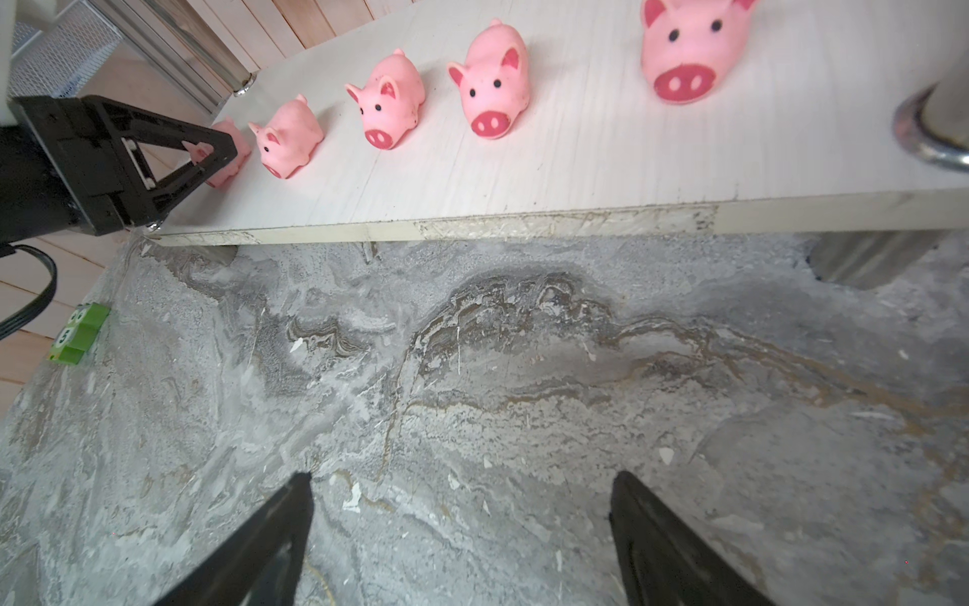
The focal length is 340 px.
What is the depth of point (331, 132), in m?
0.24
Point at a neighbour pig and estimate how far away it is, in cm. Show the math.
Location: (290, 135)
Edge pixels: (260, 154), (318, 122)
Size in the image = √((318 − 260)² + (154 − 122)²) = 66 px
Physical size ≈ 4.2 cm
Depth = focal length × physical size ÷ size in the image = 340 × 4.2 ÷ 66 = 21.6 cm
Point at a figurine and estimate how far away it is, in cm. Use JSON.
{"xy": [200, 150], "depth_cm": 24.5}
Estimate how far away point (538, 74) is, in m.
0.17
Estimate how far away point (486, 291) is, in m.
0.21
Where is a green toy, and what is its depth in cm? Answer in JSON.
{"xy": [75, 339], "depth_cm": 41.3}
